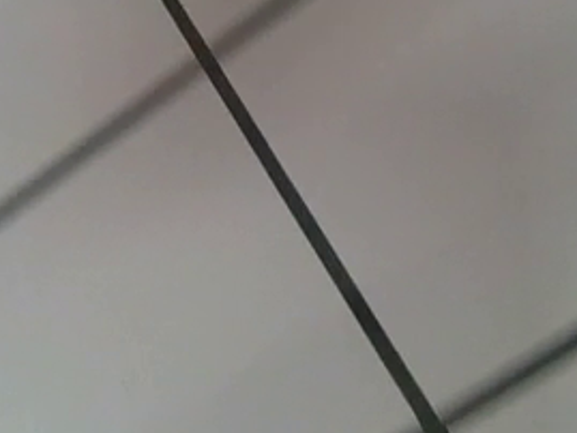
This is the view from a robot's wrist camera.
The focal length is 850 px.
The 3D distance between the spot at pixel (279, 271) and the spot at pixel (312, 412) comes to 1.2in.
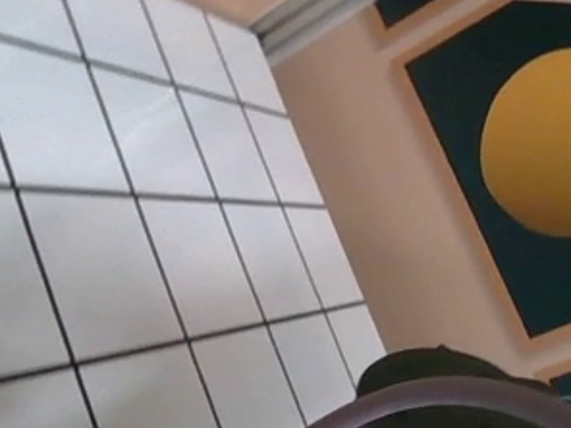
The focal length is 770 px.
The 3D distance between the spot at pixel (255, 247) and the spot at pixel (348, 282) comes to 5.9in.
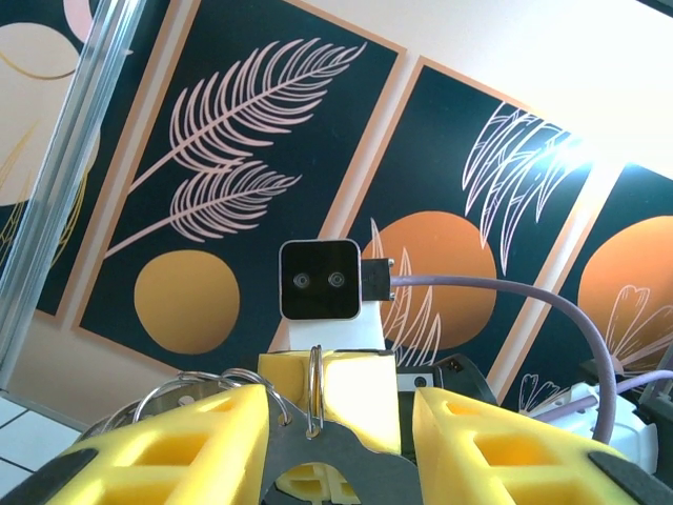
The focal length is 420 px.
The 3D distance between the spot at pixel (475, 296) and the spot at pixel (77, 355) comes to 26.6in.
